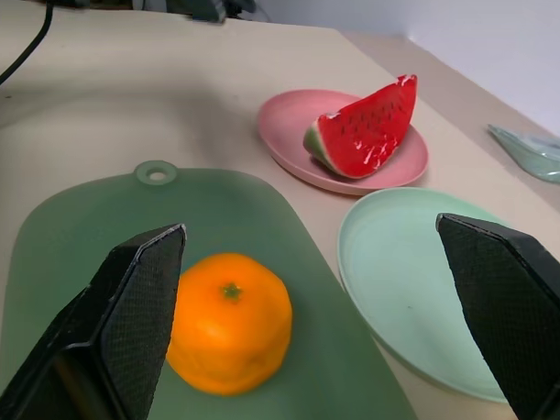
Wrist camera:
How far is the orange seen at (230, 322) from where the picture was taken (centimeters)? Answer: 17.3
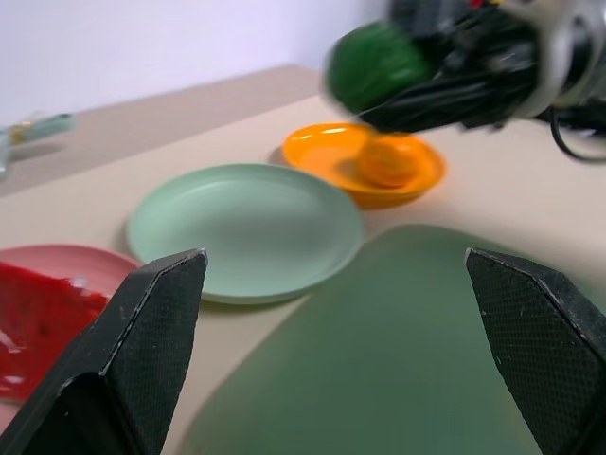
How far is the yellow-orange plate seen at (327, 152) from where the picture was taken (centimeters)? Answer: 48.9
